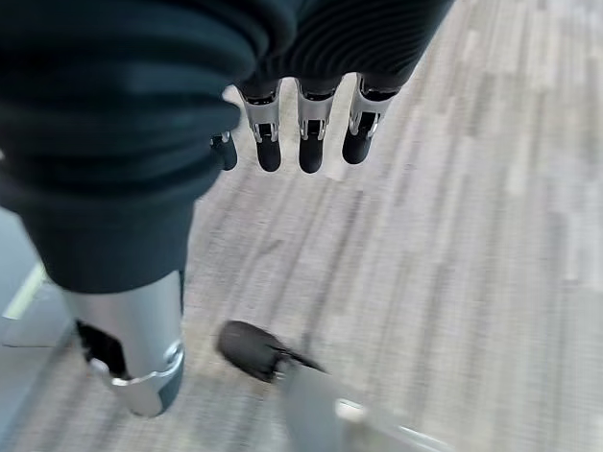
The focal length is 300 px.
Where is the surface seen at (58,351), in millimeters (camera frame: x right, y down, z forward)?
(-336, 174, 395)

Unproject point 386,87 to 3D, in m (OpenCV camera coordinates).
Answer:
(0.033, -0.054, 0.124)

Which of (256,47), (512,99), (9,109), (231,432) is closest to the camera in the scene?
(9,109)

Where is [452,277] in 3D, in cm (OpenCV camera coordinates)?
(27.5, 9.5, 56.5)

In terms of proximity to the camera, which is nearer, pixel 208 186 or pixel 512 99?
pixel 208 186

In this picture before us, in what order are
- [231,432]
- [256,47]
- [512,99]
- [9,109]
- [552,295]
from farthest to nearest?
1. [512,99]
2. [552,295]
3. [231,432]
4. [256,47]
5. [9,109]

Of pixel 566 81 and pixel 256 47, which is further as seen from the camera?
pixel 566 81

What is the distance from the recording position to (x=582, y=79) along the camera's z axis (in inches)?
31.68

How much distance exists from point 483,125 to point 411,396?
1.926ft

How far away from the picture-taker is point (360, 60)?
10.0 centimetres

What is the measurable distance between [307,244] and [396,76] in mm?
449

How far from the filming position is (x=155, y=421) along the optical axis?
1.360ft

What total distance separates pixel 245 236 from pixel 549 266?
57.8 centimetres

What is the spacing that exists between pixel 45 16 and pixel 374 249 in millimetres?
556

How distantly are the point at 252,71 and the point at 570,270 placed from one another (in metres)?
0.755

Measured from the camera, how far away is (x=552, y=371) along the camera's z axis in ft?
1.712

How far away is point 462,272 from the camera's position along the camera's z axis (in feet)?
1.875

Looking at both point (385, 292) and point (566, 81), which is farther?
point (566, 81)

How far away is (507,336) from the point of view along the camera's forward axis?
537 millimetres

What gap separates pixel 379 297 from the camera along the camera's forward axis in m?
0.534

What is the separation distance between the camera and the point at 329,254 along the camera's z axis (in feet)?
1.807

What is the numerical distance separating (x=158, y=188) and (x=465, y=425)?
0.600 m

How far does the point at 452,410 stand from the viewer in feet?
1.581
